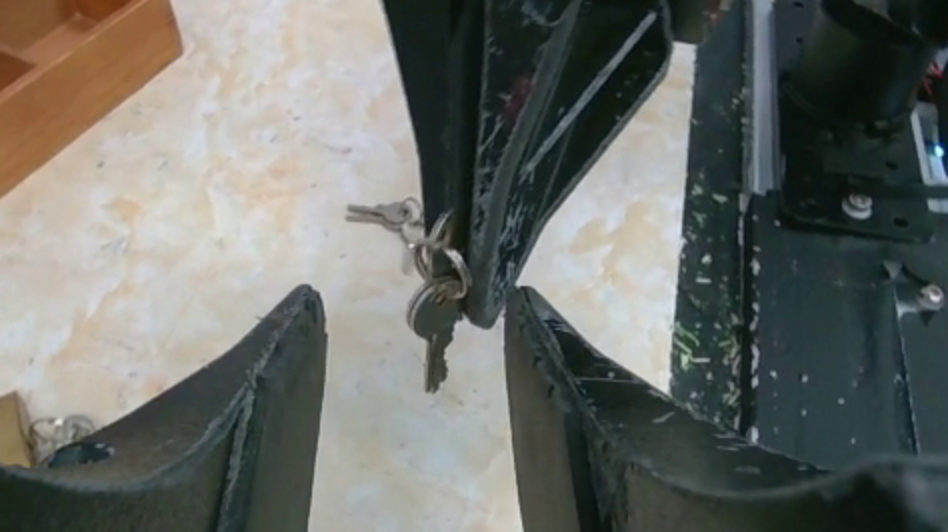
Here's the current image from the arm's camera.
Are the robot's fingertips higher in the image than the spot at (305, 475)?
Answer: yes
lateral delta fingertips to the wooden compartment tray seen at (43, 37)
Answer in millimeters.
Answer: left by 237
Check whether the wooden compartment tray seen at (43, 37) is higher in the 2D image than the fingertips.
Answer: yes
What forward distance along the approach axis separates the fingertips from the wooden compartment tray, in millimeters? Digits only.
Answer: 316
